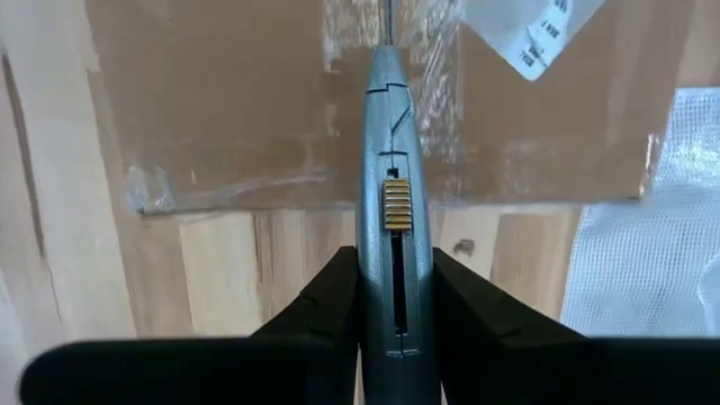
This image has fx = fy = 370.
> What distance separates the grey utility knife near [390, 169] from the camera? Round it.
~9 cm
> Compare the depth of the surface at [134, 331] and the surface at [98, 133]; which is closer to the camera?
the surface at [98, 133]
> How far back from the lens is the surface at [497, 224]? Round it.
~25 cm
